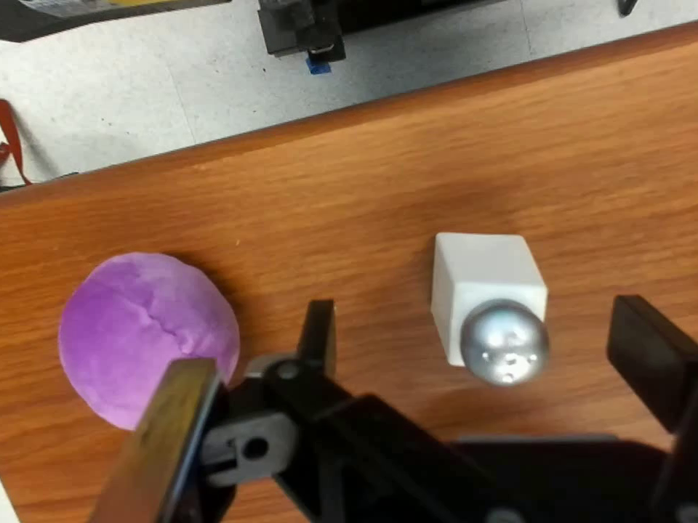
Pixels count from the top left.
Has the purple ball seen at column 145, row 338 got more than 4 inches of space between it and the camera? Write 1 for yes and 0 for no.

1

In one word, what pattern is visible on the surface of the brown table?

Woodgrain

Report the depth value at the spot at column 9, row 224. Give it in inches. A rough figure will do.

About 9 inches.

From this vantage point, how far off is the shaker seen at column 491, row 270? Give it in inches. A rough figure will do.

Estimated at 7 inches.

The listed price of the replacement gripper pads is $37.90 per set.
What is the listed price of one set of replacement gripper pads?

$37.90 per set

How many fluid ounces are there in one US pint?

There are 16 US fluid ounces in one US pint.

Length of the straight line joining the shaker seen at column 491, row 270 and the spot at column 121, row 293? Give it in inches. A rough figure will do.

The distance is about 5 inches.

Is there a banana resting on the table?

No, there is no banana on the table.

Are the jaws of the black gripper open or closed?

They are open.

